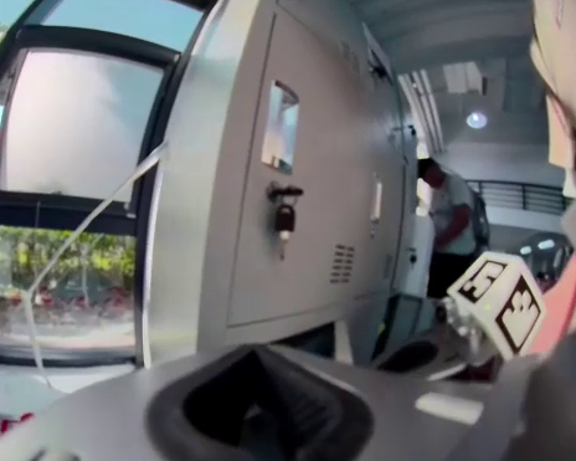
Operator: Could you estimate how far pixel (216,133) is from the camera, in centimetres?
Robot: The camera is 15.3 centimetres from pixel (216,133).
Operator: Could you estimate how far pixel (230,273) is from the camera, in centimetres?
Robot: The camera is 15.6 centimetres from pixel (230,273).
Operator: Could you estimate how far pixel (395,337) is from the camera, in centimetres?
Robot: The camera is 71.9 centimetres from pixel (395,337).
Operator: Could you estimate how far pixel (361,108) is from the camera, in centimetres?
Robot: The camera is 34.7 centimetres from pixel (361,108).
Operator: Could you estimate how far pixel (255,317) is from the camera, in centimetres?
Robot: The camera is 17.9 centimetres from pixel (255,317).
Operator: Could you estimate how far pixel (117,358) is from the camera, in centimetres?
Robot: The camera is 49.8 centimetres from pixel (117,358).
